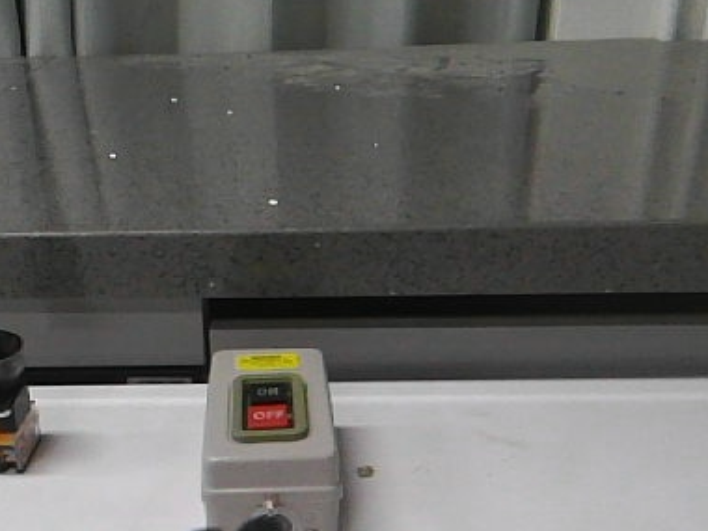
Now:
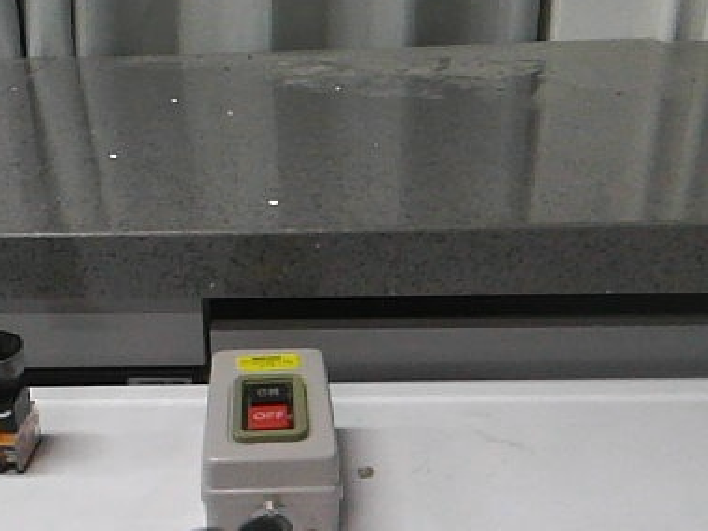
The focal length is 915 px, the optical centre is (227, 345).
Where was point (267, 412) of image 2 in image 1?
[266, 412]
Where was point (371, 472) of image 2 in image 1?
[371, 471]
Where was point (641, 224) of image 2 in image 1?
[641, 223]
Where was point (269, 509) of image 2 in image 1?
[268, 509]
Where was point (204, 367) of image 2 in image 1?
[203, 367]
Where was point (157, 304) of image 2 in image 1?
[156, 304]
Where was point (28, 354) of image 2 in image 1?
[28, 354]
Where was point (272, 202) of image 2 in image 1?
[272, 201]
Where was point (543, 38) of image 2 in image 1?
[542, 37]
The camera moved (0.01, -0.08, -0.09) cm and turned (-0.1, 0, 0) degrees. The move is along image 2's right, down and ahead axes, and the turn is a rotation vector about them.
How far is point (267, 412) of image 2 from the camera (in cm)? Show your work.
Same point in image 1: (266, 412)
Lens distortion: small
With the camera's turn undone = (266, 412) rotated by (0.1, 0, 0) degrees = (266, 410)
Parallax in y = 410 − 412 = -2 px, too small to triangulate
Depth ≈ 40.2 cm
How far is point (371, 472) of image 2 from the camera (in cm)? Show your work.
Same point in image 1: (371, 471)
Lens distortion: small
With the camera's turn undone = (371, 471) rotated by (0.1, 0, 0) degrees = (371, 469)
Parallax in y = 469 − 472 = -3 px, too small to triangulate
Depth ≈ 45.0 cm
